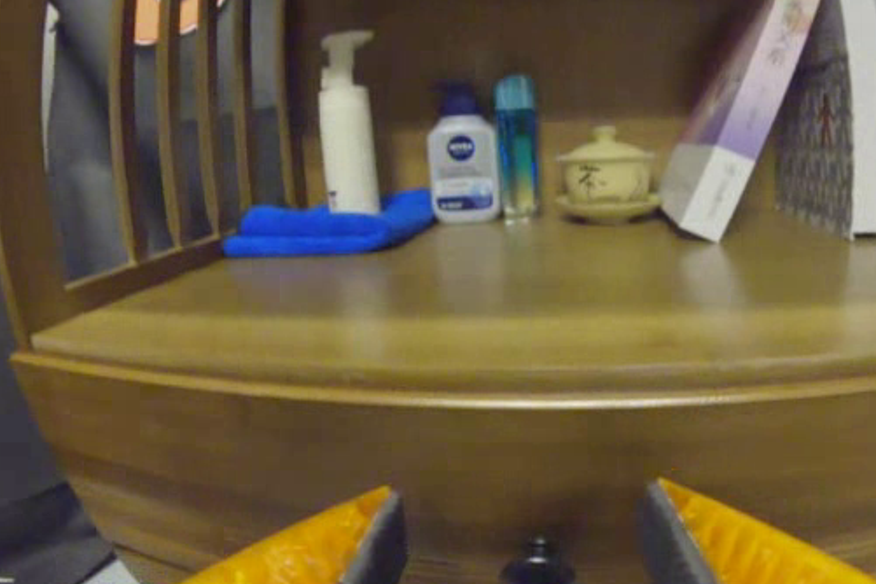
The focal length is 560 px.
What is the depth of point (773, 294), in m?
0.235
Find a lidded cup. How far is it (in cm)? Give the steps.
Location: (605, 170)
Endpoints: (558, 179), (655, 169)
Apparent span = sqrt((655 - 558)**2 + (179 - 169)**2) = 98 px
Actual span ~ 7.8 cm
Depth = focal length * actual span / apparent span = 560 * 7.8 / 98 = 44.6 cm
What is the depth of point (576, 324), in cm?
21.6
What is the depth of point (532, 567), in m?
0.162
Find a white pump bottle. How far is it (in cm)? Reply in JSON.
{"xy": [347, 121], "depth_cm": 43.9}
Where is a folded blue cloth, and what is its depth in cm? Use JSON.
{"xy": [326, 229], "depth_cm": 38.7}
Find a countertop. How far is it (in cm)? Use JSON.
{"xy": [591, 305], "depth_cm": 24.1}
